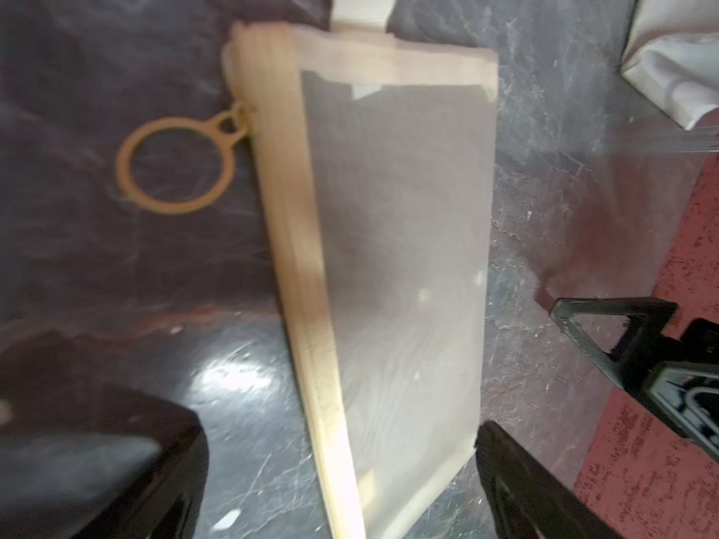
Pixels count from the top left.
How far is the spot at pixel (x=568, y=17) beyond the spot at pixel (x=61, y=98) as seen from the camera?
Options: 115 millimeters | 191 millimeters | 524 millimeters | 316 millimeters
115 millimeters
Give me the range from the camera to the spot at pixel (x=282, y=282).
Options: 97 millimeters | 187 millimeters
97 millimeters
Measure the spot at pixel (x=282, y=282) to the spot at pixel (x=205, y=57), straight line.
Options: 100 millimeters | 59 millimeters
59 millimeters
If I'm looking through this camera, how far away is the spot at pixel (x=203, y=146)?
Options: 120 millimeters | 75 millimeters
75 millimeters
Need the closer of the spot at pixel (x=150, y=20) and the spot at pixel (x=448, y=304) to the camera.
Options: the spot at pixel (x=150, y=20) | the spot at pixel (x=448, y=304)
the spot at pixel (x=150, y=20)
